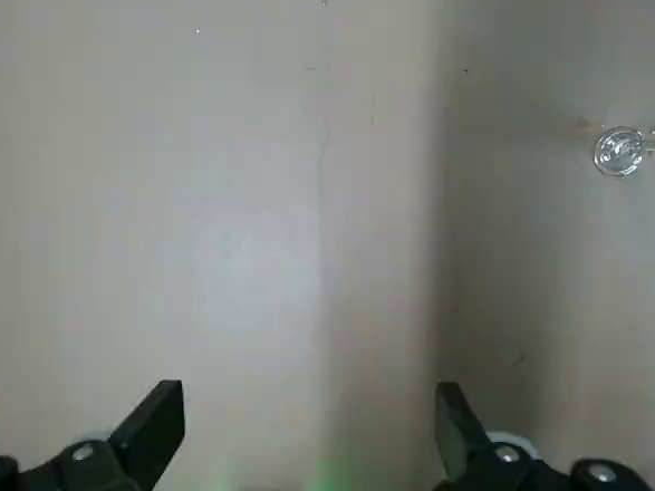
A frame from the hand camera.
Seen from the camera, of the spot at [144, 350] and the spot at [609, 208] the further one is the spot at [144, 350].
Seen from the camera, the spot at [92, 92] lies at a depth of 22.0 in.
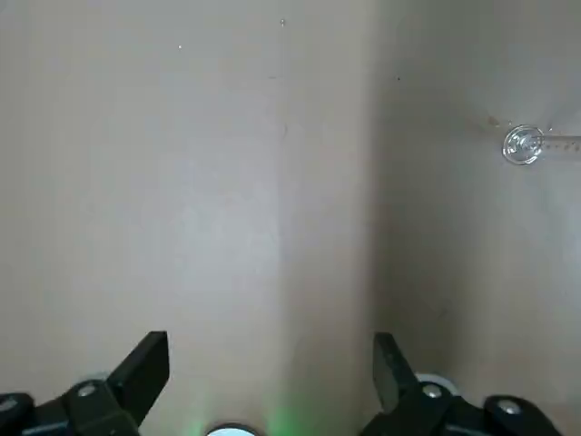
Seen from the camera, the spot at [55, 140] lies at a depth of 22.6 in.
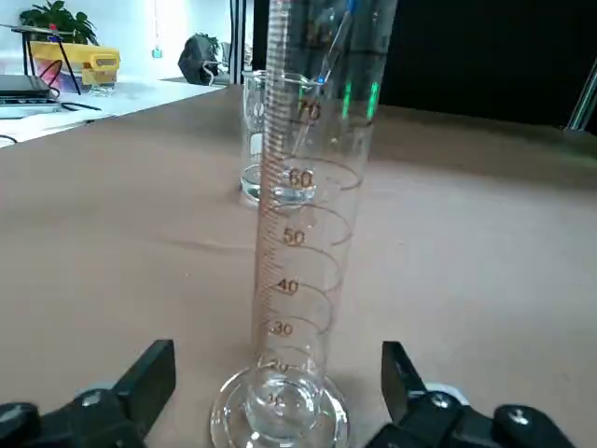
Seen from the camera, the spot at [219, 414] lies at a depth of 6.2 in.
